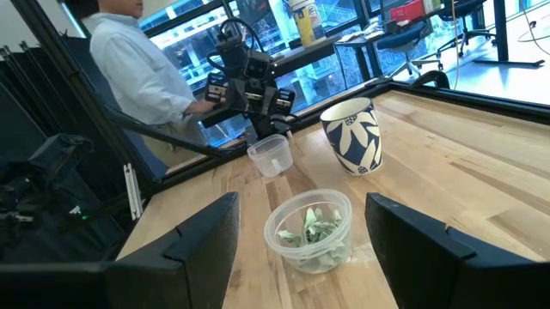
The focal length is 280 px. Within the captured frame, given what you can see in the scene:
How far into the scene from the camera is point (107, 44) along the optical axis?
0.949m

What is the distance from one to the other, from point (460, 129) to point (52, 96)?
2.626 metres

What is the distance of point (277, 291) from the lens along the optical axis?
312 mm

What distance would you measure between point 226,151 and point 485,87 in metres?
2.290

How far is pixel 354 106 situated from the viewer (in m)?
0.446

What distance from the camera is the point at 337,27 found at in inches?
121.07

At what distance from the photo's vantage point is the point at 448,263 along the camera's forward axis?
0.203 feet

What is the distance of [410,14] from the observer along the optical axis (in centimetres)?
199.1

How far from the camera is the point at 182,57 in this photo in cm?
309.4

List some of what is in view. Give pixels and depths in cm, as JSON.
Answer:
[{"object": "pale shirt", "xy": [147, 78], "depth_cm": 99.2}]

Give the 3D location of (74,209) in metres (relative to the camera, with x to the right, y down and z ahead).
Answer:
(-0.576, 0.154, 0.782)

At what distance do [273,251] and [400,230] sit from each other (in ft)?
1.031

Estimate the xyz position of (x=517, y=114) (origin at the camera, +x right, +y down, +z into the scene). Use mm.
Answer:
(367, -63, 423)

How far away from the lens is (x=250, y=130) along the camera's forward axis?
83.9 centimetres

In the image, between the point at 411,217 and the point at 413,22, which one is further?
the point at 413,22

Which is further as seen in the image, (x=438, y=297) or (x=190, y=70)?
(x=190, y=70)

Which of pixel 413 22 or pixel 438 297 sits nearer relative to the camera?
pixel 438 297

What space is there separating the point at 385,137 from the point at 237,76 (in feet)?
1.090
